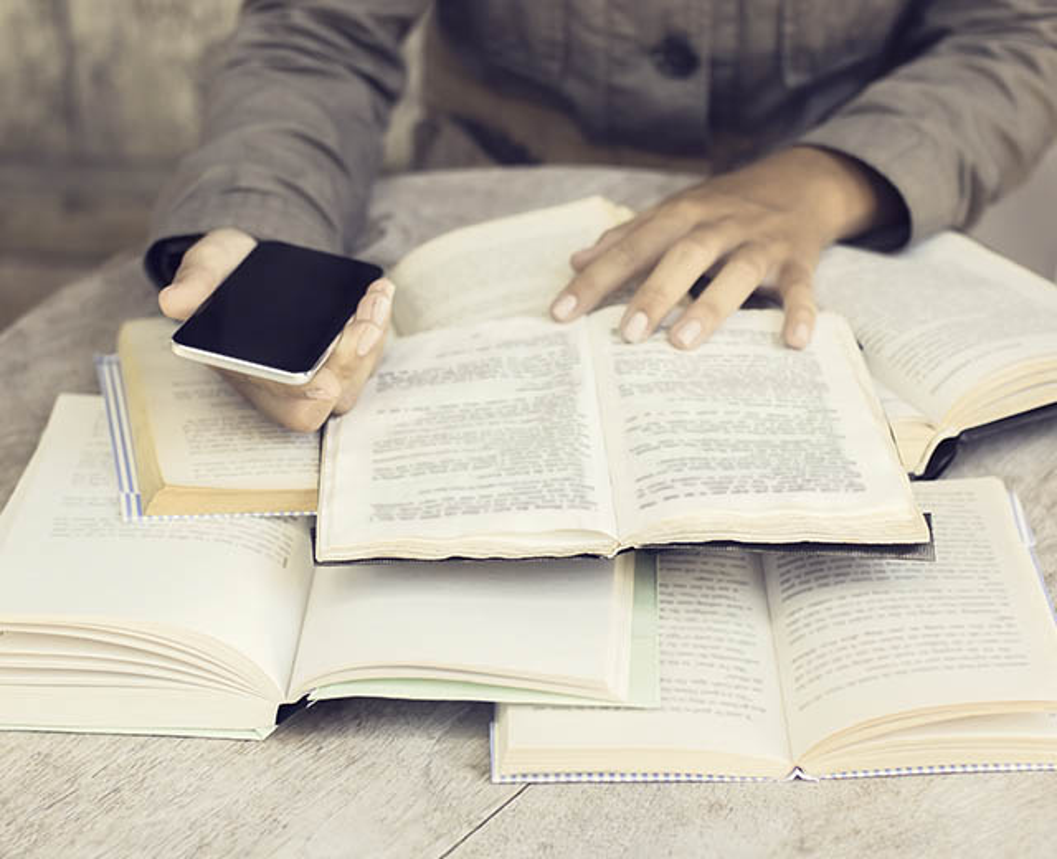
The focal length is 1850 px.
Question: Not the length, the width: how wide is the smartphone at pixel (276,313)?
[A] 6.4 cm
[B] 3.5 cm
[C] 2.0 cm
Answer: [A] 6.4 cm

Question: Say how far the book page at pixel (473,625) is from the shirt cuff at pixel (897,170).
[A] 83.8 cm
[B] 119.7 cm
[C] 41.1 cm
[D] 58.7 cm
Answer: [C] 41.1 cm

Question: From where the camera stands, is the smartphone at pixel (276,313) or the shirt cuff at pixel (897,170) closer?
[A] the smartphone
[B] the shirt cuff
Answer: [A] the smartphone

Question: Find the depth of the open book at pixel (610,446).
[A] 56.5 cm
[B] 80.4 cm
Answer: [B] 80.4 cm

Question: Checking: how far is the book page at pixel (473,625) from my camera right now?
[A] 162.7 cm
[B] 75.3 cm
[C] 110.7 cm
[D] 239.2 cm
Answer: [B] 75.3 cm

